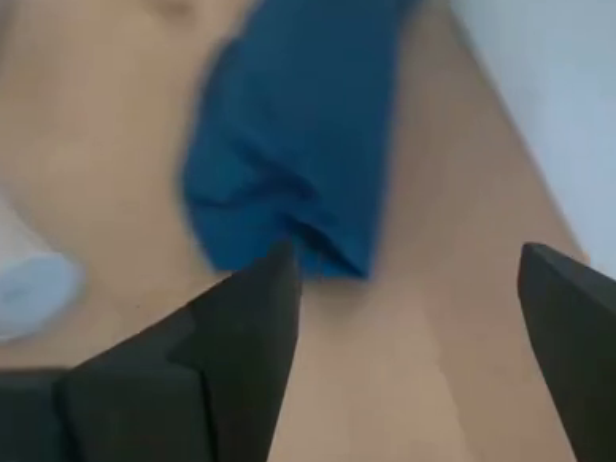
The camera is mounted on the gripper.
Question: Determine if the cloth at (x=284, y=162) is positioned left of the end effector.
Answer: yes

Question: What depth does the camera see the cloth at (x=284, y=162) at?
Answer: It's roughly 8 inches from the lens.

